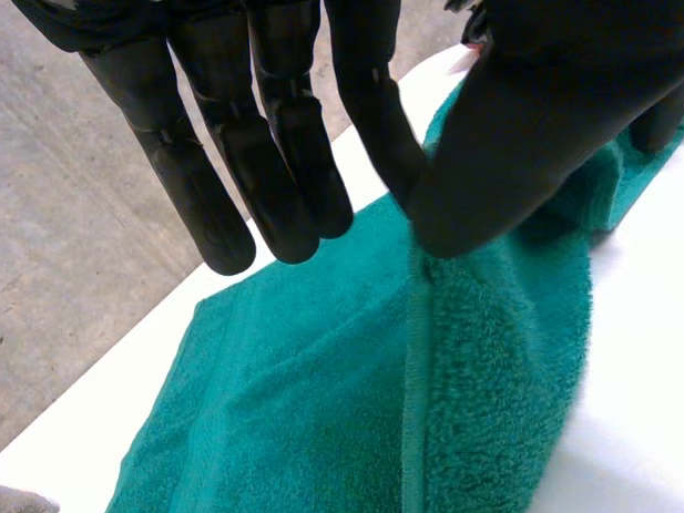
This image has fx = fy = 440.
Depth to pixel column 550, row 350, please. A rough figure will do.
approximately 19 cm
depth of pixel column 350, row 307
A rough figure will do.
approximately 32 cm
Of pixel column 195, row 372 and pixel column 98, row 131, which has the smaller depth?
pixel column 195, row 372
